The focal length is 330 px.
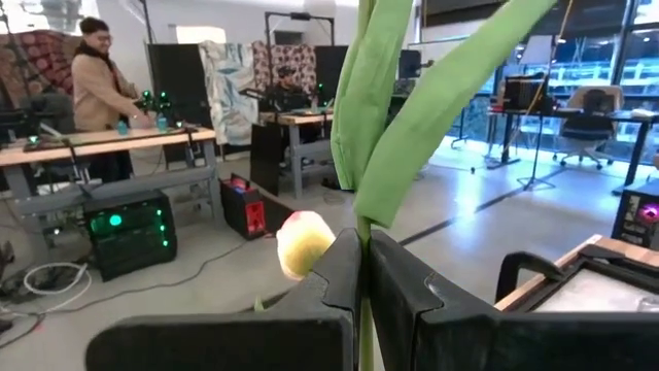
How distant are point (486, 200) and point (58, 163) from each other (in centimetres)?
350.7

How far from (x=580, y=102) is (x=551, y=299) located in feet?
13.826

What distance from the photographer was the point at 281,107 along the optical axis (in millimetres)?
3510

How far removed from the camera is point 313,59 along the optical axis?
14.001 feet

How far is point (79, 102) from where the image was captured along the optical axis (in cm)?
235.1

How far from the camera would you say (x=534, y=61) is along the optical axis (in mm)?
4151

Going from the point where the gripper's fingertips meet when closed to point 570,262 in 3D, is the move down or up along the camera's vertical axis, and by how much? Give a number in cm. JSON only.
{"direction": "down", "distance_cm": 12.2}

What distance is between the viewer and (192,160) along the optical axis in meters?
2.663

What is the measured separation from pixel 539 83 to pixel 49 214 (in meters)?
4.583

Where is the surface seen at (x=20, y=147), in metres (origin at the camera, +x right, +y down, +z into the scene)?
(-1.889, -0.247, 1.991)

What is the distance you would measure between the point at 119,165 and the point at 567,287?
2.732 meters

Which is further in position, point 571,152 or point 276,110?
point 571,152

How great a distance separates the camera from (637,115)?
3.288m

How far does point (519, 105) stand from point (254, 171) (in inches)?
122.92

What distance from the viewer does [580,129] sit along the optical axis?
389.7 centimetres

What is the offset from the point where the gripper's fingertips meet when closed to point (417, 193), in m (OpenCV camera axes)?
(0.887, 0.028, 3.430)

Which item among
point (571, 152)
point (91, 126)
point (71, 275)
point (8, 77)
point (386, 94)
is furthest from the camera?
point (571, 152)

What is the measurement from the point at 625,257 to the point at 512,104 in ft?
12.300

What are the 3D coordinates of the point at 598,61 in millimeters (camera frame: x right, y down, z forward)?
(3230, -1548, 4005)

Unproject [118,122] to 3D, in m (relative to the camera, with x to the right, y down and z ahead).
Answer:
(-1.609, -0.501, 2.484)

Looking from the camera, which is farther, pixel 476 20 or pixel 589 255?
pixel 476 20

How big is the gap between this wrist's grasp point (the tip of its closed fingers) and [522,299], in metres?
0.541

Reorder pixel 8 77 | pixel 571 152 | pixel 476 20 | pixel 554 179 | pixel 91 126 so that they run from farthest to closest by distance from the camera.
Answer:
1. pixel 476 20
2. pixel 571 152
3. pixel 554 179
4. pixel 8 77
5. pixel 91 126

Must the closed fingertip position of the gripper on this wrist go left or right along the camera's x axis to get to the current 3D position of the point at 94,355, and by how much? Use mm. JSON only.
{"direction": "left", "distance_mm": 37}

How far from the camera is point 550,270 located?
576 millimetres

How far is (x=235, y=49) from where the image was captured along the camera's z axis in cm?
468.6

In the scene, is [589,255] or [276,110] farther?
[276,110]
